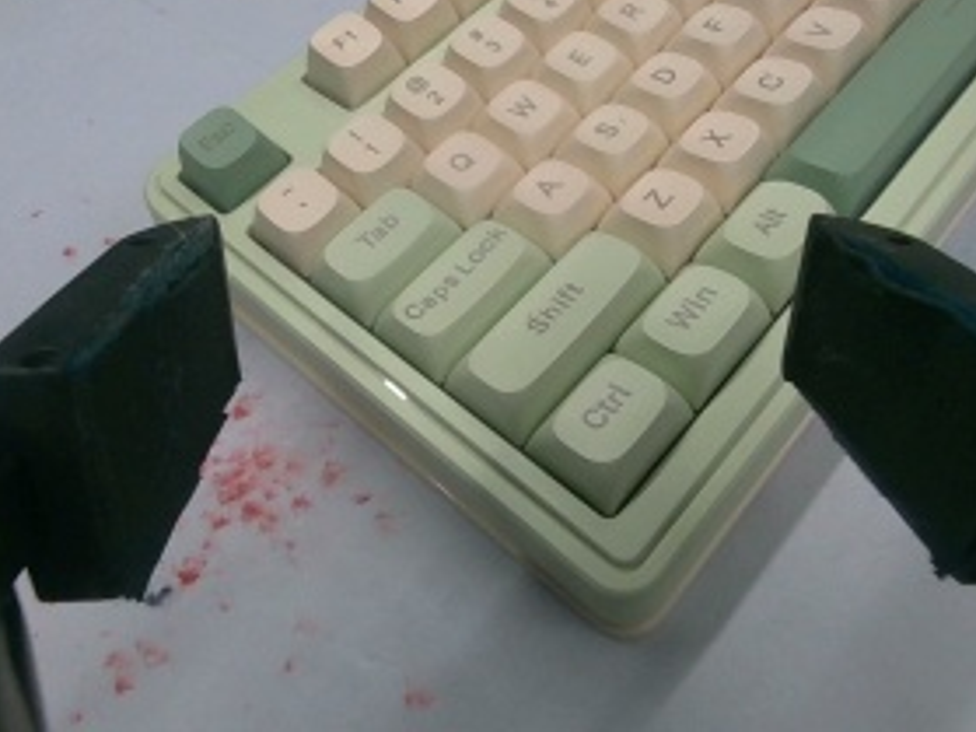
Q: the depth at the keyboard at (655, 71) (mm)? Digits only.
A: 160
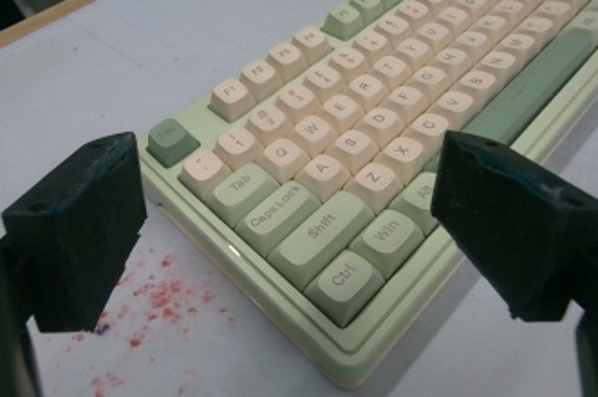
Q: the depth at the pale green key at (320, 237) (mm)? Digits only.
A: 141
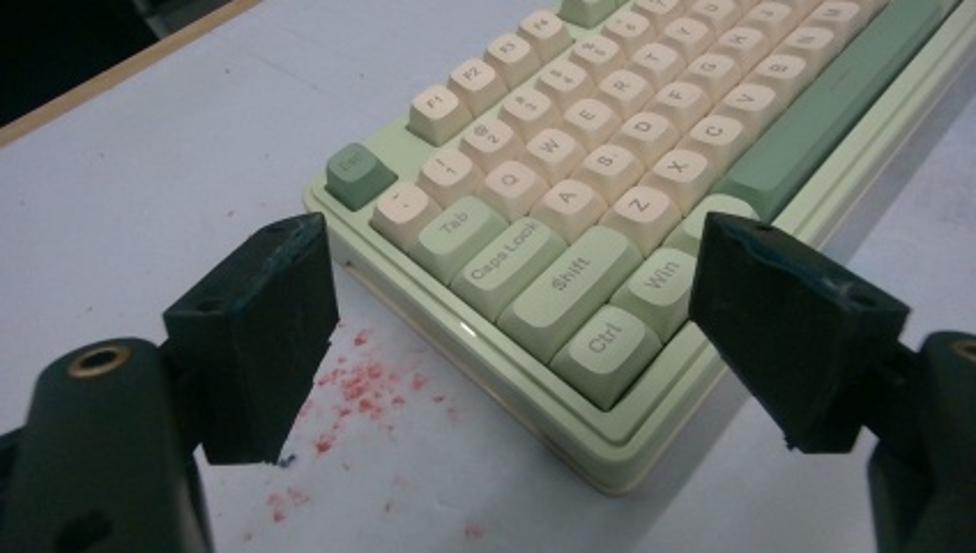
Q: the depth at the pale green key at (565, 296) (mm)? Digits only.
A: 128
